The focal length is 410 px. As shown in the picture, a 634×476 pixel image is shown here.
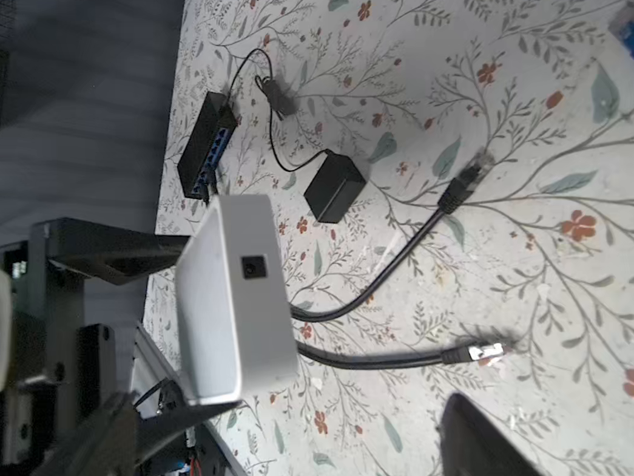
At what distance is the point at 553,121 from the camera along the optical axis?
24.0 centimetres

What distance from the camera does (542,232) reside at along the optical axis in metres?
0.25

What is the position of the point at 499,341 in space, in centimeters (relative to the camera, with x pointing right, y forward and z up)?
(10.8, 26.5, -5.6)

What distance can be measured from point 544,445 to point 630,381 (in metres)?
0.06

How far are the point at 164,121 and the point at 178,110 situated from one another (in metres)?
0.09

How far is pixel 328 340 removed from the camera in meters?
0.39

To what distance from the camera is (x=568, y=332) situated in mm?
238

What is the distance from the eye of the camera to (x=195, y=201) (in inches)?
24.89

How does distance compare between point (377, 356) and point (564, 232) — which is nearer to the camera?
point (564, 232)

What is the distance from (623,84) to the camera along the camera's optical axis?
21.5cm

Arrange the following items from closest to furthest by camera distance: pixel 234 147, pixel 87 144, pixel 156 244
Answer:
pixel 156 244, pixel 234 147, pixel 87 144

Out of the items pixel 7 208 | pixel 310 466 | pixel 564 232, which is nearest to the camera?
pixel 564 232

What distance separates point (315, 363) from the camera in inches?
15.83

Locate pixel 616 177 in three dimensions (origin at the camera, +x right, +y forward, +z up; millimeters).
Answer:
(152, 219, 30)

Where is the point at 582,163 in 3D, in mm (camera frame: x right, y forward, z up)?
(143, 230, 39)

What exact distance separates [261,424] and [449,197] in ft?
1.05

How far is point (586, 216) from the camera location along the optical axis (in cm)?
23.0

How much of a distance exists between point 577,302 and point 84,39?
2.587ft

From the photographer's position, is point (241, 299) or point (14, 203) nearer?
point (241, 299)

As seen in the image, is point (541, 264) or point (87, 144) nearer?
point (541, 264)

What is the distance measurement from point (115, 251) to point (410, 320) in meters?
0.21

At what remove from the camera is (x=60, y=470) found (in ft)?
0.23

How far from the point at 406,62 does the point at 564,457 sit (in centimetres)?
25.8
